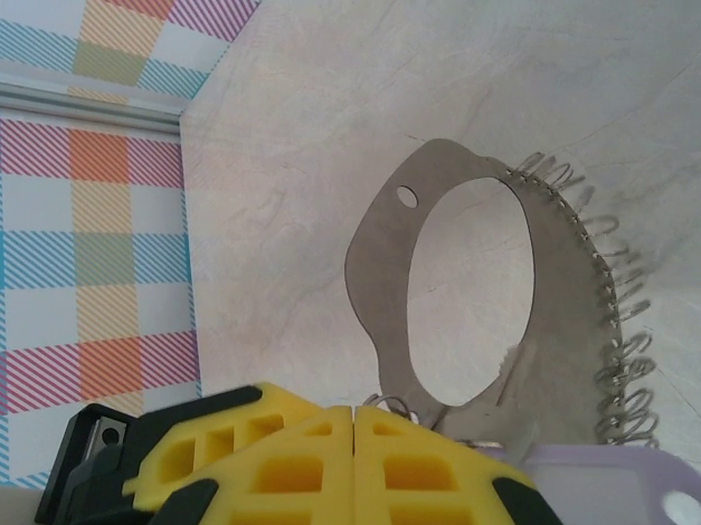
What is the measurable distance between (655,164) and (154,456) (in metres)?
0.240

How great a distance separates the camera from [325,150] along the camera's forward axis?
16.58 inches

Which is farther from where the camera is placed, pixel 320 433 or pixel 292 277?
pixel 292 277

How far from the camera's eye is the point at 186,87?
710 millimetres

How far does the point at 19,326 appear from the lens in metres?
0.621

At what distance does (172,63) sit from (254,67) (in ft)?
0.623

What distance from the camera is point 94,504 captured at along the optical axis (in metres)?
0.109

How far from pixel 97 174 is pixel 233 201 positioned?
0.301 meters

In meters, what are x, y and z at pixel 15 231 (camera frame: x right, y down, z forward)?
(-0.496, -0.046, 0.639)

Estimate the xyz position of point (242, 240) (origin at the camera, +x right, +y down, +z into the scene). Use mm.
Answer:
(-141, -28, 570)

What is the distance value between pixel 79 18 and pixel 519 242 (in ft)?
1.937

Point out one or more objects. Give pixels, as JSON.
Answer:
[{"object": "key", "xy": [603, 481]}]

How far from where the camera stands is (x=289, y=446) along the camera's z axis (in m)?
0.073

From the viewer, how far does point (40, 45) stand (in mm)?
575

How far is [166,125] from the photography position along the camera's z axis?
78.5 cm

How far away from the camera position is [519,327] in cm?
26.6

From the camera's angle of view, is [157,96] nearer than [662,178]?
No
